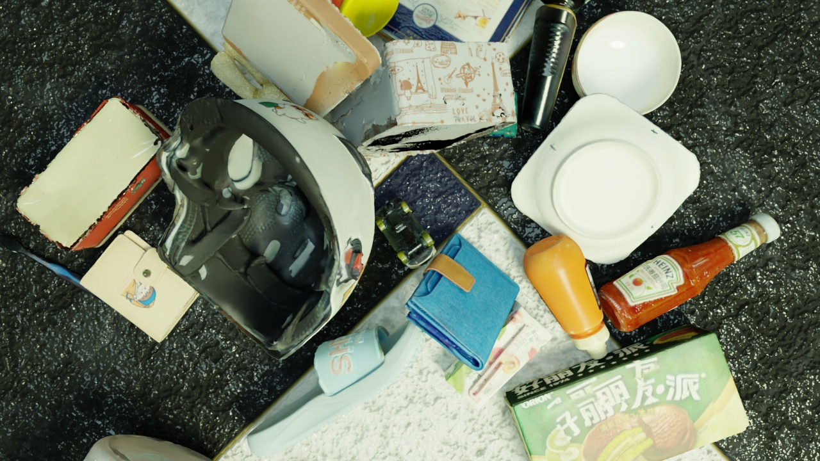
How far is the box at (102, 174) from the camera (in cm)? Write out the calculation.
Endpoints: (154, 116), (45, 237)
Real size: about 18.1 cm
Apparent size = sqrt((154 - 45)^2 + (237 - 116)^2) = 163 px
Focal length: about 590 px
Distance from the camera = focal length * real size / apparent size = 590 * 18.1 / 163 = 65.5 cm
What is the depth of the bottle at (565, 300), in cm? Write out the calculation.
Endpoints: (542, 239), (601, 358)
Real size: about 15.0 cm
Apparent size = sqrt((601 - 542)^2 + (358 - 239)^2) = 133 px
Distance from the camera = focal length * real size / apparent size = 590 * 15.0 / 133 = 66.5 cm
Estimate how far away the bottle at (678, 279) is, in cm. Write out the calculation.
Endpoints: (604, 314), (777, 222)
Real size: about 21.9 cm
Apparent size = sqrt((777 - 604)^2 + (314 - 222)^2) = 196 px
Distance from the camera = focal length * real size / apparent size = 590 * 21.9 / 196 = 65.9 cm
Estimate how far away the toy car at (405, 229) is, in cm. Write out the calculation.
Endpoints: (383, 205), (425, 263)
Real size: about 8.1 cm
Apparent size = sqrt((425 - 383)^2 + (263 - 205)^2) = 72 px
Distance from the camera = focal length * real size / apparent size = 590 * 8.1 / 72 = 66.4 cm
